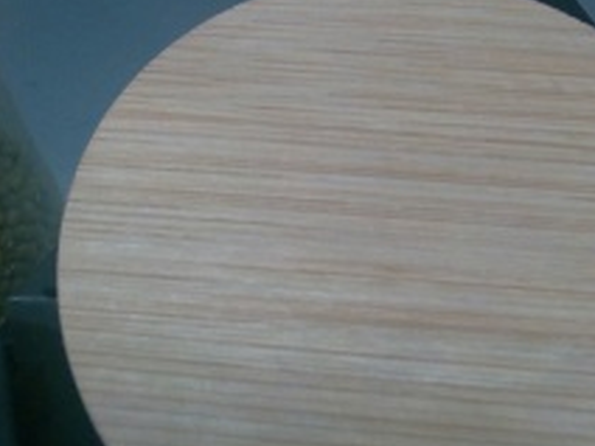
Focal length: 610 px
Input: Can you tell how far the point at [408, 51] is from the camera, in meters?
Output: Roughly 0.073 m
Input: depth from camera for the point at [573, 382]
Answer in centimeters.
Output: Roughly 6.1 cm
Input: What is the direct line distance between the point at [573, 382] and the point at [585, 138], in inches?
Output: Roughly 1.1 in
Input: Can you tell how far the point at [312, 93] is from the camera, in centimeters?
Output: Roughly 7.2 cm
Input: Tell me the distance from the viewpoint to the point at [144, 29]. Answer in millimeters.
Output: Roughly 217 mm
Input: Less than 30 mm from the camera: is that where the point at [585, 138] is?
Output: No
